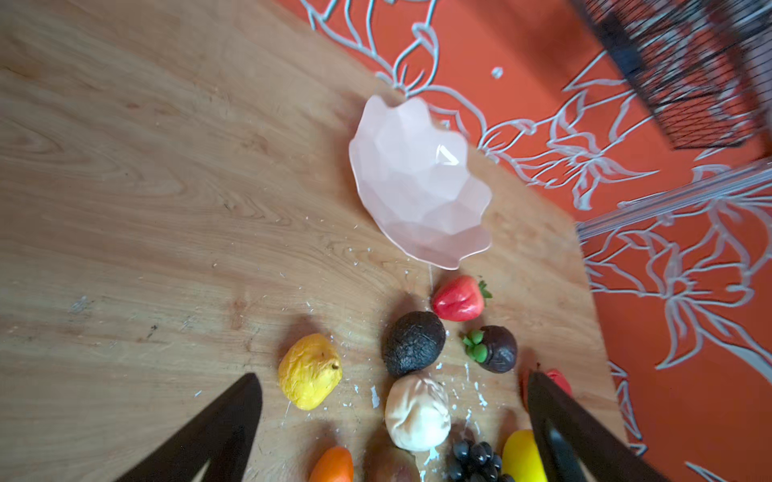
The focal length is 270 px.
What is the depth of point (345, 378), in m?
0.288
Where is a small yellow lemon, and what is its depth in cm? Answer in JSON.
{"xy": [521, 460], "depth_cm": 34.4}
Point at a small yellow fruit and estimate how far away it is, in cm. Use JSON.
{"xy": [309, 367], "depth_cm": 22.8}
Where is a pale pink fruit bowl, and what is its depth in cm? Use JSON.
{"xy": [424, 199], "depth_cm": 44.4}
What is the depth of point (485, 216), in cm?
54.5
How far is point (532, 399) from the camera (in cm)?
9.2
